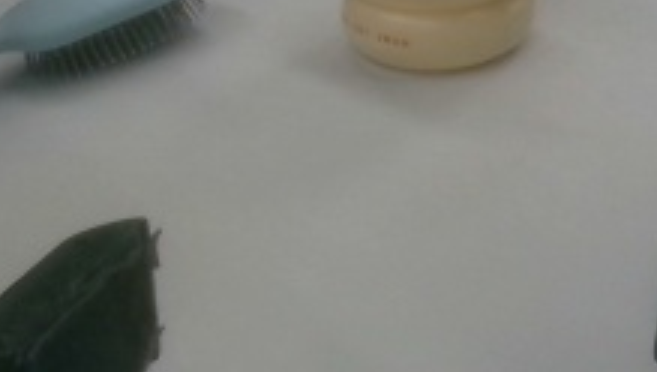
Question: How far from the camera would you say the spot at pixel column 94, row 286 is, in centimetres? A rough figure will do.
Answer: approximately 8 cm

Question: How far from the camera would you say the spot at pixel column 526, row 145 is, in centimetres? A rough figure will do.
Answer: approximately 28 cm

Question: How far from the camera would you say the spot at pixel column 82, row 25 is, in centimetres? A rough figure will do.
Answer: approximately 36 cm

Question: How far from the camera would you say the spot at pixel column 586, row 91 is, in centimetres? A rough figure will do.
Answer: approximately 31 cm

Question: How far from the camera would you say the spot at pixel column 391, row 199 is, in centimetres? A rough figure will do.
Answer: approximately 26 cm

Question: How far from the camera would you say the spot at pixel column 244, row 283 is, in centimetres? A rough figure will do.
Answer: approximately 23 cm

